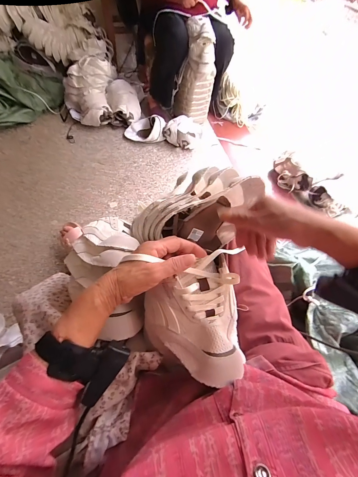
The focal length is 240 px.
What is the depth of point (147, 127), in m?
1.264
